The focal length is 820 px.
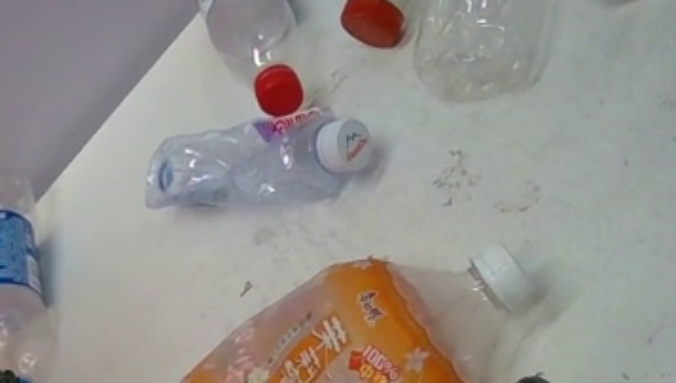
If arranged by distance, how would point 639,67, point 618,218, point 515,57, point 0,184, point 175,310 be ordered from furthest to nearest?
point 0,184 > point 175,310 > point 515,57 > point 639,67 > point 618,218

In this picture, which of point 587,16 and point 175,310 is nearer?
point 587,16

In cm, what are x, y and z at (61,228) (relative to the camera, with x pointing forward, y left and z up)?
(68.8, 23.6, -3.1)

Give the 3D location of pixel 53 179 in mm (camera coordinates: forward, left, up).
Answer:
(744, 261, 11)

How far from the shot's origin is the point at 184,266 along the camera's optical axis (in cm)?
57.7

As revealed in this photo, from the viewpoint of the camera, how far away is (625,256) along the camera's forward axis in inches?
15.92

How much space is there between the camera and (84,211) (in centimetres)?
68.2

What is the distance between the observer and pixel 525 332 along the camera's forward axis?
0.412m

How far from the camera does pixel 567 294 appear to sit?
41.0 cm

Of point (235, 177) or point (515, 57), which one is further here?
point (235, 177)

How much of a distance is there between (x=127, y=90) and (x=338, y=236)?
32.7 centimetres

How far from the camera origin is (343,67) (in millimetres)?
593

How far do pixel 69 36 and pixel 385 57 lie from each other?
291mm

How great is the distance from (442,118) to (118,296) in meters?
0.271

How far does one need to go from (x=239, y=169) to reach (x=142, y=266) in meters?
0.113

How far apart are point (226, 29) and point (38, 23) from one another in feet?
0.585

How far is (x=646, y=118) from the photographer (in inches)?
17.30

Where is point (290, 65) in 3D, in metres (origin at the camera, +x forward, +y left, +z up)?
(0.625, 0.036, 0.092)

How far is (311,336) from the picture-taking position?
15.39 inches

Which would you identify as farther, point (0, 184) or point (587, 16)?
point (0, 184)

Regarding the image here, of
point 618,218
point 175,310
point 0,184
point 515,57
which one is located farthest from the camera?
point 0,184

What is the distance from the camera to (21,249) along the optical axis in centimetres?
63.8

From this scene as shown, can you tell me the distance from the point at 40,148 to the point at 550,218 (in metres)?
0.478
